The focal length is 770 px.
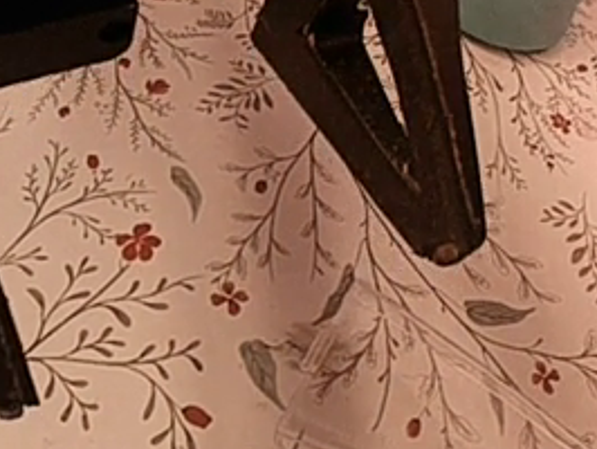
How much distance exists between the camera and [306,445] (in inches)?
10.94

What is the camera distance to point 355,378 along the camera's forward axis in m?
0.299

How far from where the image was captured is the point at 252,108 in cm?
38.2

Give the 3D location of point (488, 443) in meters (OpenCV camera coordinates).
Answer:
(0.078, 0.085, 0.292)

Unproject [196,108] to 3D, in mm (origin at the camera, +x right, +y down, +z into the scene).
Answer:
(-50, -57, 374)

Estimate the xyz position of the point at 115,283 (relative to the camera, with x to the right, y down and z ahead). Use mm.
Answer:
(-74, 24, 304)

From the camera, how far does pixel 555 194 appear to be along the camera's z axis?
387 millimetres

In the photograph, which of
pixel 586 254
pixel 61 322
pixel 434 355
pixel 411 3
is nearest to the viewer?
pixel 411 3

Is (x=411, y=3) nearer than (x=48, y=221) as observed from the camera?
Yes

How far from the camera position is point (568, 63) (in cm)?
46.2

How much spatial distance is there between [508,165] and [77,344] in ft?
0.776

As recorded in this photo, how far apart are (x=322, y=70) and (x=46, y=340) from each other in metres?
0.178

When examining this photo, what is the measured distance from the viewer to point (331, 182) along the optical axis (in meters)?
0.360

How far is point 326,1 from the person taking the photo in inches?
5.98

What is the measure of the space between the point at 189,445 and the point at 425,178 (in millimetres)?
172

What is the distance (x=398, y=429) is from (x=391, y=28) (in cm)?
19.5

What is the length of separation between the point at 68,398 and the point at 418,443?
0.135 meters

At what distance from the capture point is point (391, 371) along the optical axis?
0.304 m

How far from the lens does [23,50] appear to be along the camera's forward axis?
0.479ft

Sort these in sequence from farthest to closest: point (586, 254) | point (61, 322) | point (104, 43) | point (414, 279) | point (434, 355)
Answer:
1. point (586, 254)
2. point (414, 279)
3. point (434, 355)
4. point (61, 322)
5. point (104, 43)

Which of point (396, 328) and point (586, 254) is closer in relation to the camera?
point (396, 328)

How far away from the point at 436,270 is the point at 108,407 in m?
0.156

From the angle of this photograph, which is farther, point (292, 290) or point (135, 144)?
point (135, 144)
